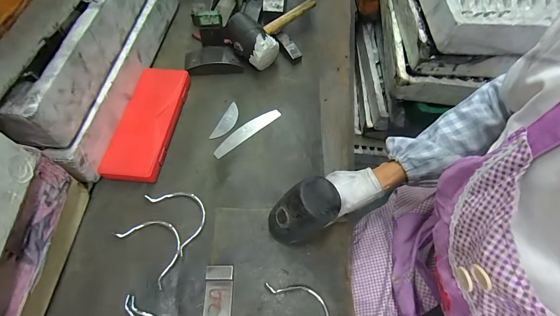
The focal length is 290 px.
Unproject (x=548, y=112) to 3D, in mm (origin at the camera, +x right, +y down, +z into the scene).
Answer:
(205, -35, 225)

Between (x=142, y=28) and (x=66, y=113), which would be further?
(x=142, y=28)

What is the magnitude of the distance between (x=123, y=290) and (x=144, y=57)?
460mm

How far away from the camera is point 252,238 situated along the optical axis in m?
0.481

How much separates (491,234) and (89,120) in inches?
22.01

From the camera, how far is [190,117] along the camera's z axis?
2.024 ft

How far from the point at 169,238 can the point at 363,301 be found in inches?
13.65

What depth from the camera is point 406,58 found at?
2.773 ft

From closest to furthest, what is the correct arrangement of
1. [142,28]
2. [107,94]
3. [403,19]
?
[107,94]
[142,28]
[403,19]

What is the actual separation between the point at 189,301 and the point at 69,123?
320mm

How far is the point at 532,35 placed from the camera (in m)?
0.637

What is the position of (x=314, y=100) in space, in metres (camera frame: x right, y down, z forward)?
(0.075, -0.126, 0.643)

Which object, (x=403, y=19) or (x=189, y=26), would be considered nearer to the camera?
(x=189, y=26)

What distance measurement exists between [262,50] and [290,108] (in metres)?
0.138

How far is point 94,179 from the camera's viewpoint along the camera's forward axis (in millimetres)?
510

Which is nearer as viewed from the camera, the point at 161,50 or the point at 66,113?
the point at 66,113

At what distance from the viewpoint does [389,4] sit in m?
0.985

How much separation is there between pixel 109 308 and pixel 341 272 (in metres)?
0.349

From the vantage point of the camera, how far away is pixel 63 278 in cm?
44.4

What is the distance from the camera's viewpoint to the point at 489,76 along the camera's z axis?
79.4 centimetres

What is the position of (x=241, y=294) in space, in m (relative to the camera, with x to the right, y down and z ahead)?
(-0.057, 0.200, 0.433)

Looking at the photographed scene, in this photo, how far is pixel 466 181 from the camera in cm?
28.8

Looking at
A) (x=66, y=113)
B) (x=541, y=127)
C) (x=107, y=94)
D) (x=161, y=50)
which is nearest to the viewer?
(x=541, y=127)
